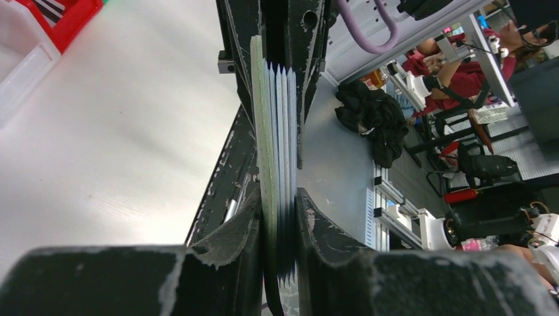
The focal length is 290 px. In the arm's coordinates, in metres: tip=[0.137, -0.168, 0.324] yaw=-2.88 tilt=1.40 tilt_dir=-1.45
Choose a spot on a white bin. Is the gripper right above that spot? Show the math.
White bin: at (29, 54)
Spot straight below the gripper: (122, 258)
Offset right in the image ≈ -0.161 m
Offset up in the image ≈ 0.215 m
Image right, in the arm's axes = (cos(yaw), sin(yaw)) = (cos(-2.88), sin(-2.88)) = (-0.966, -0.259)
Image up, in the arm's axes = (-sin(yaw), cos(yaw)) = (0.259, -0.966)
Move = offset right × image right + offset up × image up = -0.161 × (-0.966, -0.259) + 0.215 × (0.259, -0.966) = (0.211, -0.166) m
Goal = tip + move = (0.137, -0.168) + (0.211, -0.166) = (0.348, -0.334) m
Length of the move = √(0.211² + (-0.166)²) = 0.268 m
Lined up (within 0.02 m)? 0.268 ≥ 0.02, so no
